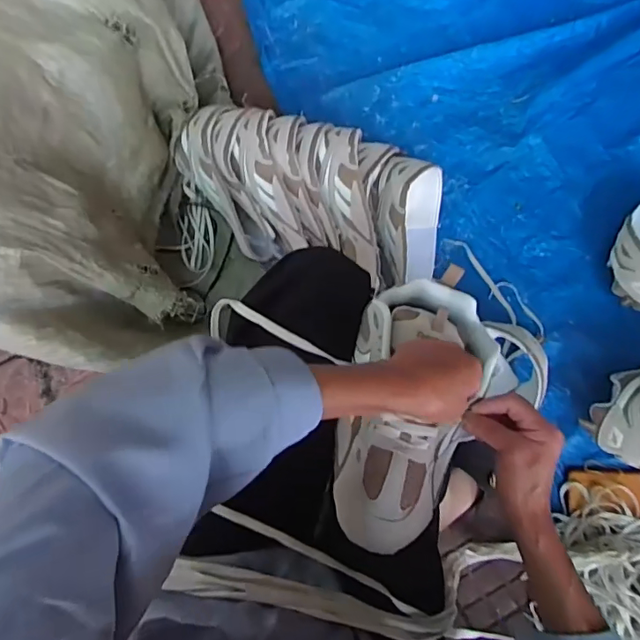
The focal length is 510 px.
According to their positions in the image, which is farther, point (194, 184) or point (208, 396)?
point (194, 184)

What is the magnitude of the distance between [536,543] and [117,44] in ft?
2.55

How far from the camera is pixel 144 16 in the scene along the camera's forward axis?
0.70 meters

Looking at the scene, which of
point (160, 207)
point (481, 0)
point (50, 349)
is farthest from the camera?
point (481, 0)

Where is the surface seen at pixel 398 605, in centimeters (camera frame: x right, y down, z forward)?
(6.9, 25.0, 44.9)

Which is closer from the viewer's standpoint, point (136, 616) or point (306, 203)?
point (136, 616)

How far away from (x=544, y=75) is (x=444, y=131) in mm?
196

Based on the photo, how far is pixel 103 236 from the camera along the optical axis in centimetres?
67.7

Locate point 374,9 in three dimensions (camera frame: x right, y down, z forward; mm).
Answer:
(98, -560, 922)

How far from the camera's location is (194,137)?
767 millimetres

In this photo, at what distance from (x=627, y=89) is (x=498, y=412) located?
0.77 m

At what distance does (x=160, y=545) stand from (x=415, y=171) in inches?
23.94

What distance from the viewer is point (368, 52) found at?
0.91 meters

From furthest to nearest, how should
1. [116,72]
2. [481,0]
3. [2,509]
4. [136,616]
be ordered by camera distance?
[481,0]
[116,72]
[136,616]
[2,509]

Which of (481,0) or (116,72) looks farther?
(481,0)

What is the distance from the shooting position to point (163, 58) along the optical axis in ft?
2.40

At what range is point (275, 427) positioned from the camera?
13.07 inches

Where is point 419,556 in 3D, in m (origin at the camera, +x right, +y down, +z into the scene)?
(0.090, 0.216, 0.466)

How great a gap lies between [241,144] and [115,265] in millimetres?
256

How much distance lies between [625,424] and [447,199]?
44.4 centimetres

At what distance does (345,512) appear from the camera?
44.0cm

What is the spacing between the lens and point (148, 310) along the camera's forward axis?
0.72 metres

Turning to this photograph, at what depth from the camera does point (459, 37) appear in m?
0.90
